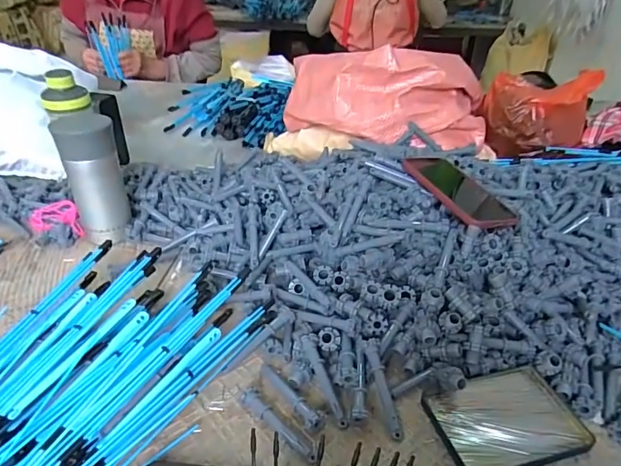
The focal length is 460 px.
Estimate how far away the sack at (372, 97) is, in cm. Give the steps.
Opposite edges: (284, 106), (485, 121)
Physical size ≈ 33.7 cm
Size in the image = √((485 − 284)² + (121 − 106)²) = 202 px
Depth = focal length × physical size ÷ size in the image = 460 × 33.7 ÷ 202 = 76.7 cm
